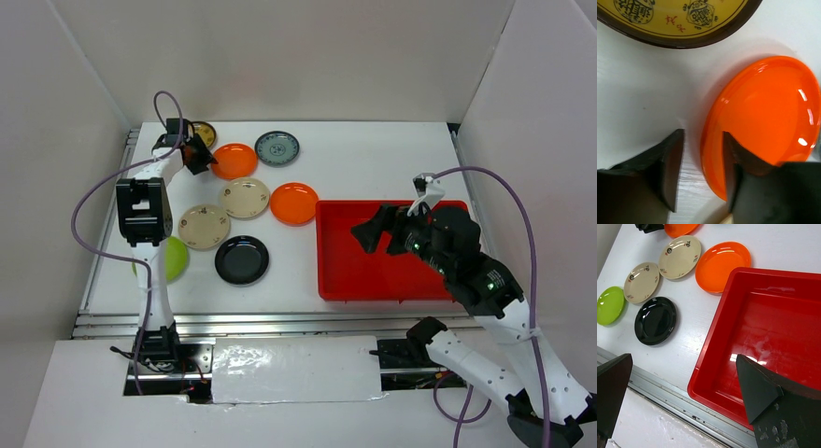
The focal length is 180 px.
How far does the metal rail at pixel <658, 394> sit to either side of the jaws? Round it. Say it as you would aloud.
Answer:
left: eight centimetres
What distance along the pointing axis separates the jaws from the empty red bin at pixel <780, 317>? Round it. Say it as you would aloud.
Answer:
twenty centimetres
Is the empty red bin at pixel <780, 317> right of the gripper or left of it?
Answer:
right
